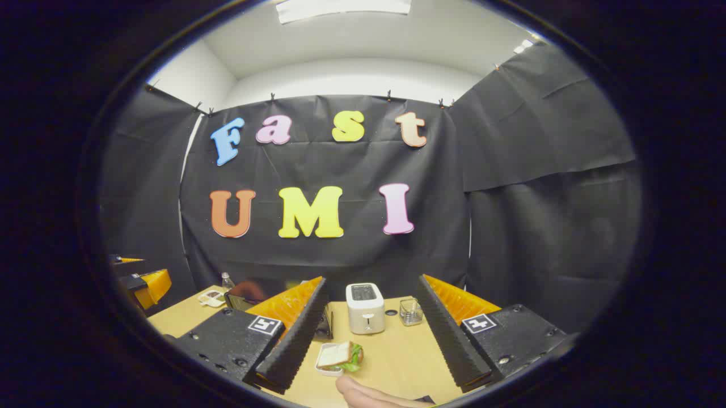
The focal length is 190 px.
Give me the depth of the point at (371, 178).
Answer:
about 101.8 centimeters
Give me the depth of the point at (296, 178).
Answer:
about 98.1 centimeters
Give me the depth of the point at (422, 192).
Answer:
about 102.6 centimeters
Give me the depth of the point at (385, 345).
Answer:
about 43.6 centimeters
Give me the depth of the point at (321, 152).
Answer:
about 101.4 centimeters
